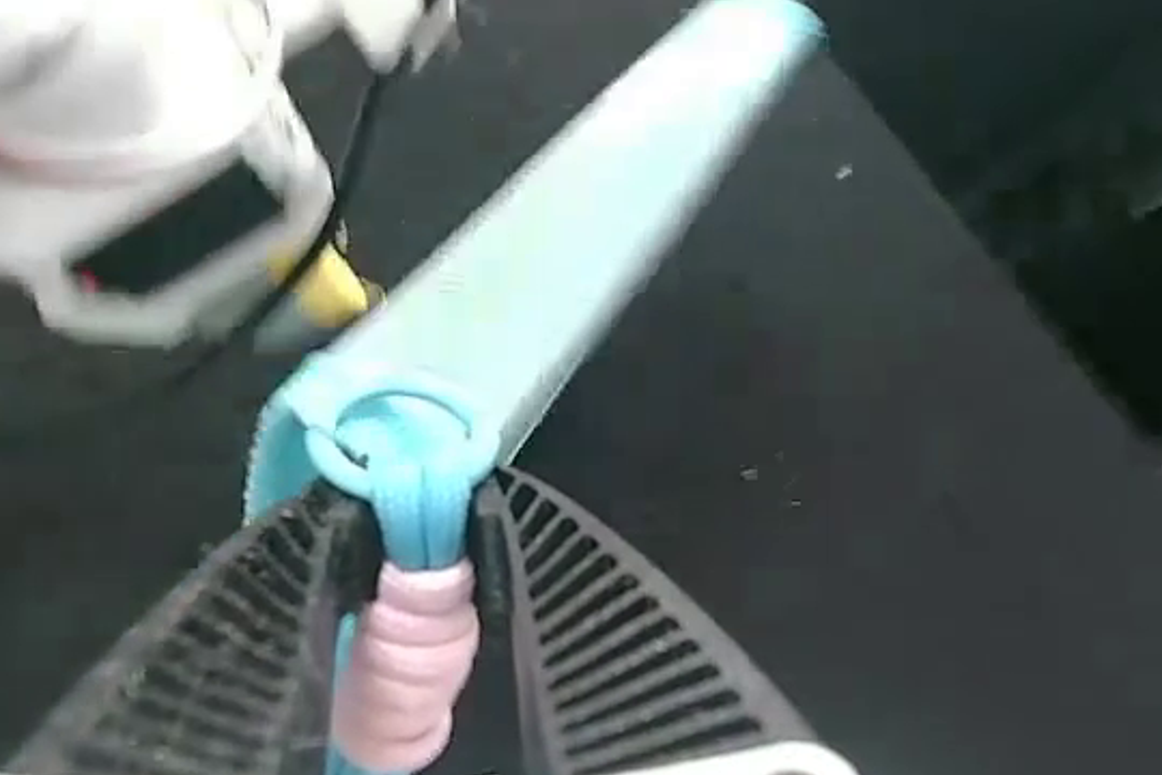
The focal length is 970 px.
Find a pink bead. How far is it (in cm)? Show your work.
Location: (405, 642)
Edges: (353, 643), (466, 681)
Apparent size = √((466 - 353)² + (681 - 643)²) = 119 px
Actual size ≈ 1.6 cm
Depth = focal length · actual size / apparent size = 970 · 1.6 / 119 = 13.0 cm
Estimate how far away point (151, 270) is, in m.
0.168
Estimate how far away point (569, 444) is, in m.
0.317
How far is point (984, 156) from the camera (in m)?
0.697
